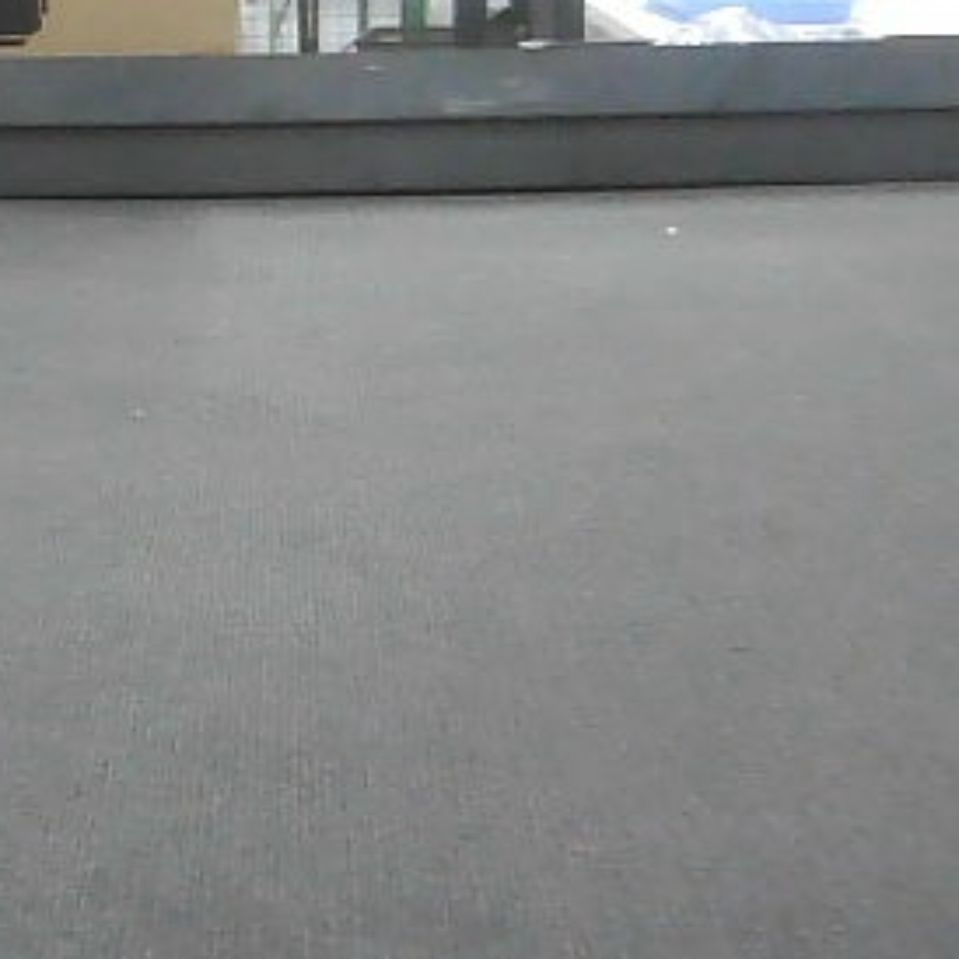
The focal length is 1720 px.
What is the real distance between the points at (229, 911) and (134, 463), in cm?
27.8
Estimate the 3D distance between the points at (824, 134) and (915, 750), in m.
0.687
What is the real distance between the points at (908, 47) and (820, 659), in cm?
66.5
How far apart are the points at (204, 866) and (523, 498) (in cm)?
23.3
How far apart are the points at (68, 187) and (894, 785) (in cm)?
74.9
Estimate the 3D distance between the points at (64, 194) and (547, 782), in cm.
71.9
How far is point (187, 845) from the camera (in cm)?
36.1
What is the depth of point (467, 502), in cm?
54.7
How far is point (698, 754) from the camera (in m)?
0.392
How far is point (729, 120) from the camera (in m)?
0.979
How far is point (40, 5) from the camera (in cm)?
100.7
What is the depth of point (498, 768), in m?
0.387
